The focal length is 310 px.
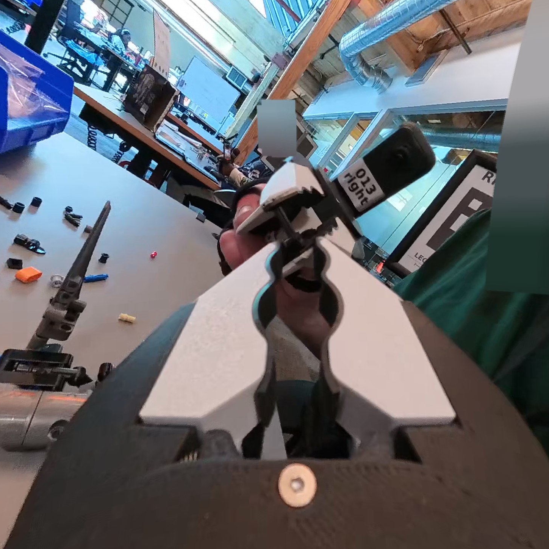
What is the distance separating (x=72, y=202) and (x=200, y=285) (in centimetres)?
17.9

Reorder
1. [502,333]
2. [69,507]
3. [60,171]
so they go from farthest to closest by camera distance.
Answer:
1. [60,171]
2. [502,333]
3. [69,507]

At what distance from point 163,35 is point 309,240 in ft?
7.665

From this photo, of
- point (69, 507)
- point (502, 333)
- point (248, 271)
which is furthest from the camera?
point (502, 333)

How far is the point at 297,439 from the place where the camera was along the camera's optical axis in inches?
13.44

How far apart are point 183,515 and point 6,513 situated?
14.8 centimetres

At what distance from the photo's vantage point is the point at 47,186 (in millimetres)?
385

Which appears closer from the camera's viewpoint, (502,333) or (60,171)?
(502,333)

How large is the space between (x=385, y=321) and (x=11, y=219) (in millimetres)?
347

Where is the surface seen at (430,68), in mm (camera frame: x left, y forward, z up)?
(-1874, 3489, 2466)

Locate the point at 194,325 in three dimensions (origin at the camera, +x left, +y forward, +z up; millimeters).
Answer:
(22, 88, -14)

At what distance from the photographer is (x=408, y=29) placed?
3628 millimetres

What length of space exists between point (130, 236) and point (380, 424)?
41.0cm

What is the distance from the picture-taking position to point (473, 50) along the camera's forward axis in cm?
298.5

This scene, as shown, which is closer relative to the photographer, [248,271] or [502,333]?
[248,271]

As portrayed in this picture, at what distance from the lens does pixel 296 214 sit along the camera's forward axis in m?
0.235

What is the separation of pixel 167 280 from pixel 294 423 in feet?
0.780

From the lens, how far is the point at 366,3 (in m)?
3.491

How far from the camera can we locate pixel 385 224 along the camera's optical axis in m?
4.295

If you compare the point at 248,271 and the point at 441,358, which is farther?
the point at 248,271

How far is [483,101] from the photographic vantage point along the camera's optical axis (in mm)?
2580

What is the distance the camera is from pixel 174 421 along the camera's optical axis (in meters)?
0.065

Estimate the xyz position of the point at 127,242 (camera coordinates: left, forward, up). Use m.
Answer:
(0.178, 0.393, 0.040)
